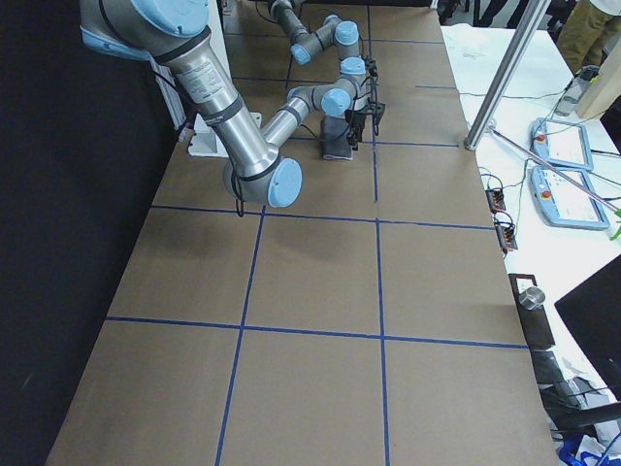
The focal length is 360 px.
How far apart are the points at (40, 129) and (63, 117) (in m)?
0.095
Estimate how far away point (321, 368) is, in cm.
95.8
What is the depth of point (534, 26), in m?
1.029
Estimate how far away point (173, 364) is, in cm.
96.5
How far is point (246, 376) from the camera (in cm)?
94.8
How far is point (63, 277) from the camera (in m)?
0.979
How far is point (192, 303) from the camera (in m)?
1.064
